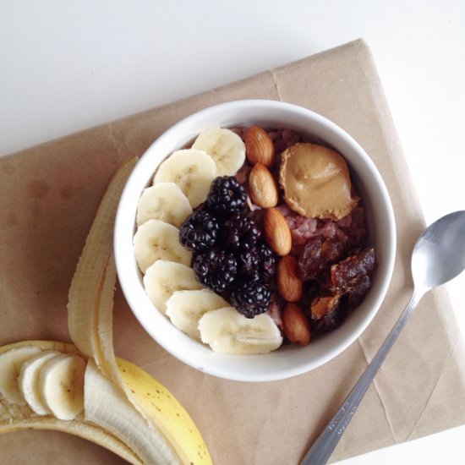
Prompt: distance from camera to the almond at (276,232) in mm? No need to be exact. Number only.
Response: 394

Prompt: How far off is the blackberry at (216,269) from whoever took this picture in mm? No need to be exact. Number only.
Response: 386

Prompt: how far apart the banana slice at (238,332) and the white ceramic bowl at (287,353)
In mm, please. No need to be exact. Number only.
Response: 25

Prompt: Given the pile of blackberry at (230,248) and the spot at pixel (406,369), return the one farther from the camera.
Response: spot at pixel (406,369)

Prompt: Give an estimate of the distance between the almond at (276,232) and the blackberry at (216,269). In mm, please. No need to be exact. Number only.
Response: 34

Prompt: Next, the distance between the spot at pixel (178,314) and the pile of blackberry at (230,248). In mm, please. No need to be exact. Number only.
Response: 45

